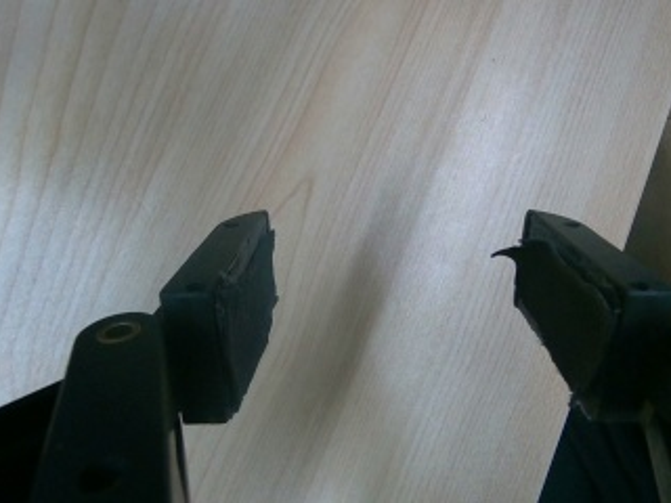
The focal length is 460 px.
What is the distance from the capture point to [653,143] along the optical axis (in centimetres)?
17.8

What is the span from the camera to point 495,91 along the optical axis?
0.569 feet

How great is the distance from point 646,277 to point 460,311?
9.7 centimetres

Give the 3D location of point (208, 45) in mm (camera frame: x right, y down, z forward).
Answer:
(-45, -74, 165)

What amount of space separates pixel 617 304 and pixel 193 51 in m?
0.156

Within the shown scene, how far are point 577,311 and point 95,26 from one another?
17.5cm

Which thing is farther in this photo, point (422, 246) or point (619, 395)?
point (422, 246)

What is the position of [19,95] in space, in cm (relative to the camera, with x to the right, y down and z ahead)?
(-10.5, -5.2, 15.9)

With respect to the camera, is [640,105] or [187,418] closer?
[187,418]

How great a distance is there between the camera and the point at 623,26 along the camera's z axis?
0.180m

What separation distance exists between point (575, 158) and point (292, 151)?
0.111m

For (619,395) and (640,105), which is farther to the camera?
(640,105)

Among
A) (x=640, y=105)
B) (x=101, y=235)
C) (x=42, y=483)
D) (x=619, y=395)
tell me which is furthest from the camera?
(x=640, y=105)

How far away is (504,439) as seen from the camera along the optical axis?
0.543 feet

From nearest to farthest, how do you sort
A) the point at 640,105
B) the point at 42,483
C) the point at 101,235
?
the point at 42,483
the point at 101,235
the point at 640,105

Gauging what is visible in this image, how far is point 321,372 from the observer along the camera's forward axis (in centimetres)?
16.1

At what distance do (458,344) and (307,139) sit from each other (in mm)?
93

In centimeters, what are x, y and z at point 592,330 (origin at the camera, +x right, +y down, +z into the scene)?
(4.4, 1.4, 7.5)

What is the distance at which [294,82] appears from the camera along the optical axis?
0.547ft

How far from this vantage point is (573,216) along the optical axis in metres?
0.173

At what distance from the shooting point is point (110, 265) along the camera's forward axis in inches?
6.22

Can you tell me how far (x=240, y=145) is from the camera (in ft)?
0.537
